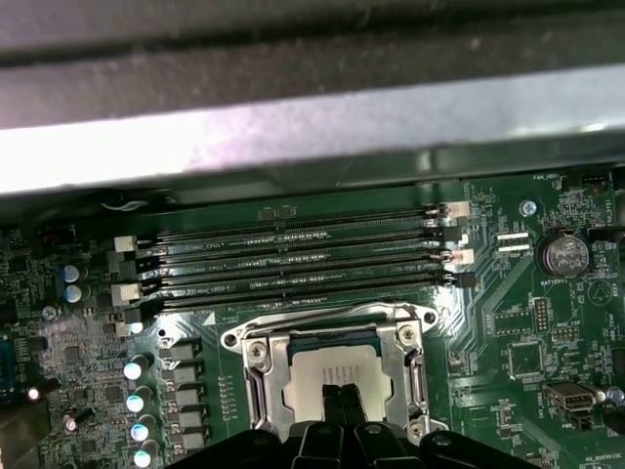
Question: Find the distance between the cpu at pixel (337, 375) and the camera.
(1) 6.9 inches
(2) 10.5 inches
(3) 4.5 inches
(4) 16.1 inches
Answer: 1

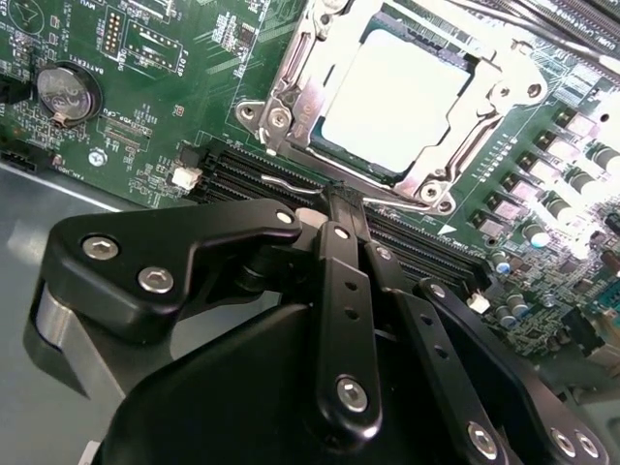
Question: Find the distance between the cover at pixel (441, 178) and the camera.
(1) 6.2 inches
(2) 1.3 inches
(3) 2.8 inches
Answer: 1

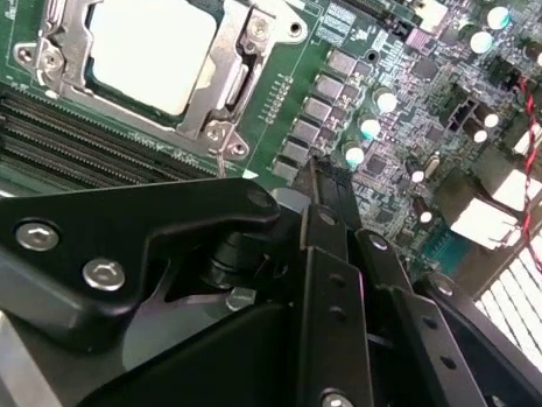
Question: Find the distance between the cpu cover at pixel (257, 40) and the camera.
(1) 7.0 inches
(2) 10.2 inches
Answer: 1

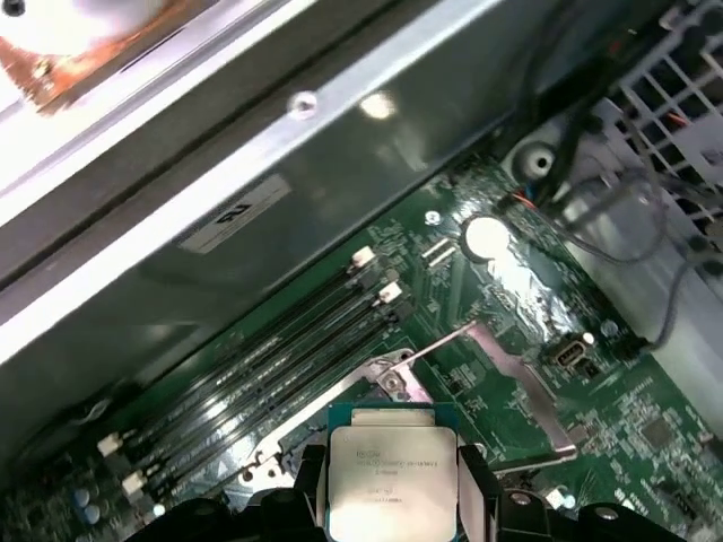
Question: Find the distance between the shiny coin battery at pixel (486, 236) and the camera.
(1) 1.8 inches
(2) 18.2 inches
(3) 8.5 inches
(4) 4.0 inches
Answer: 3

